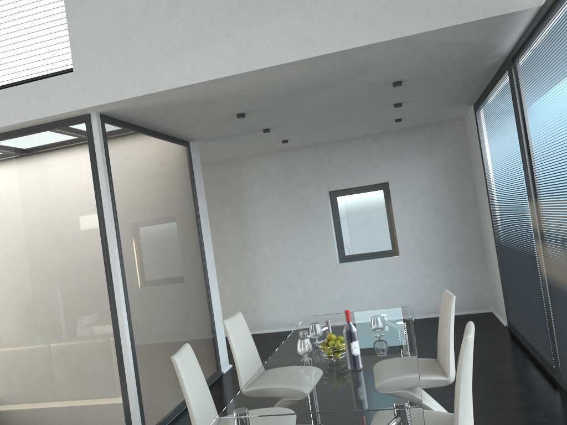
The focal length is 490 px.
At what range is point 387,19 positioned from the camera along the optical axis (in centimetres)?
326

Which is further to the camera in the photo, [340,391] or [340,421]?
[340,391]

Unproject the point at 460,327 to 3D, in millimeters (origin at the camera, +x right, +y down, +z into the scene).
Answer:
(2229, 1443, 6168)

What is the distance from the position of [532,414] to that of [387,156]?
4.25 metres

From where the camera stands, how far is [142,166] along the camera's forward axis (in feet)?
15.0

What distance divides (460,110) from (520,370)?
10.7 feet

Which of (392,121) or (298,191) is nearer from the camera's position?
(392,121)

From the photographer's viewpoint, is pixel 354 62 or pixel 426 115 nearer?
pixel 354 62

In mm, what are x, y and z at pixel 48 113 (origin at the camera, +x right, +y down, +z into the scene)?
(-1857, -781, 3879)

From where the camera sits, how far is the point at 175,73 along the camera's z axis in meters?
3.62

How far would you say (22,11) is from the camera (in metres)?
4.07

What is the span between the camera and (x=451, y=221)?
22.6 ft

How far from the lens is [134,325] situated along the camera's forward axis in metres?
4.05

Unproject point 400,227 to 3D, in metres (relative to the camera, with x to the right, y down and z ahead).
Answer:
(1.67, 0.22, 7.05)

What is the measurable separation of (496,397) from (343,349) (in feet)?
5.85

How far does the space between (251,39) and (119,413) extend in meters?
3.07

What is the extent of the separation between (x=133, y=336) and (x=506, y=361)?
3443 millimetres

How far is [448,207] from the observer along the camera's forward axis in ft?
22.6

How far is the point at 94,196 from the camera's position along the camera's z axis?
3964 mm

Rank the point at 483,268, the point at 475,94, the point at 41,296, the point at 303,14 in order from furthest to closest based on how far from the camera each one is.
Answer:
the point at 483,268, the point at 475,94, the point at 41,296, the point at 303,14

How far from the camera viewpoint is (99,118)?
3.99 metres

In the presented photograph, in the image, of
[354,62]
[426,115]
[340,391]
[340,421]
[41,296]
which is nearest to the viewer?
[340,421]

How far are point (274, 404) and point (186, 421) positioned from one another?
2.30 metres
